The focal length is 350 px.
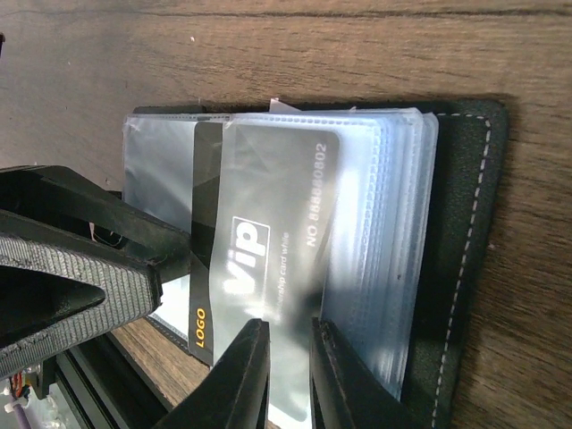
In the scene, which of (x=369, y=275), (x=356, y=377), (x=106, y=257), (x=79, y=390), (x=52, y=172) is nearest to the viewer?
(x=356, y=377)

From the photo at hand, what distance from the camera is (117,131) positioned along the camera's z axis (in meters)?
0.188

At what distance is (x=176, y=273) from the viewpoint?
13.2cm

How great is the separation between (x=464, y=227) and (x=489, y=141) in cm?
1.9

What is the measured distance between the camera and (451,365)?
7.9cm

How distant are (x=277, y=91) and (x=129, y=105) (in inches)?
4.01

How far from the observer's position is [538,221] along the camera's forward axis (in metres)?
0.071

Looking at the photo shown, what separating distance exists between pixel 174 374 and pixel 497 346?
145mm

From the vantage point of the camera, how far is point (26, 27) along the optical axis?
27.6 centimetres

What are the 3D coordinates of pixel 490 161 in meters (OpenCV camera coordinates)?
(0.044, -0.011, 0.074)

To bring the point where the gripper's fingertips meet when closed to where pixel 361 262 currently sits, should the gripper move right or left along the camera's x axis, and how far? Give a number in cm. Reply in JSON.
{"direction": "right", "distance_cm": 1.7}

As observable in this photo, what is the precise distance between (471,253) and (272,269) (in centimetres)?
5.2

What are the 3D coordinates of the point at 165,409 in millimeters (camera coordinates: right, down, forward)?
(-66, 108, 192)

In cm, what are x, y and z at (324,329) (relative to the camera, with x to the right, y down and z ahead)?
(1.0, 2.8, 8.5)

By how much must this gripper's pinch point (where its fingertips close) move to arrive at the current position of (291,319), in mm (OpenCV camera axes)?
(1, -5, 3)

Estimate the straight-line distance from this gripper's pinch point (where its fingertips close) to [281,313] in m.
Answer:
0.009

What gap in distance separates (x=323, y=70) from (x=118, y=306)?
0.094 metres

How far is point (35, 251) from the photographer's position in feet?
0.328

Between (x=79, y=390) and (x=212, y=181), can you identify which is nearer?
(x=212, y=181)

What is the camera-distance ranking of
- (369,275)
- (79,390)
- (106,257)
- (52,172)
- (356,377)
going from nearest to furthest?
1. (356,377)
2. (369,275)
3. (106,257)
4. (52,172)
5. (79,390)

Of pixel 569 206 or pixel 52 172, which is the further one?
pixel 52 172

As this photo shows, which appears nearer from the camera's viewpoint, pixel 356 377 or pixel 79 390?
pixel 356 377

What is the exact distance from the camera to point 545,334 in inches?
2.82

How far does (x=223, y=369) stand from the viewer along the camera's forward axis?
65 millimetres

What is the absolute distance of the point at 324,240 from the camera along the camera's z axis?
0.297ft

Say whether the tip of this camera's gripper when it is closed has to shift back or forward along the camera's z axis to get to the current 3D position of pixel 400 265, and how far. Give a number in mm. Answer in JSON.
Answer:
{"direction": "back", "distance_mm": 17}

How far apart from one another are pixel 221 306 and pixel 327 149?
6.5 centimetres
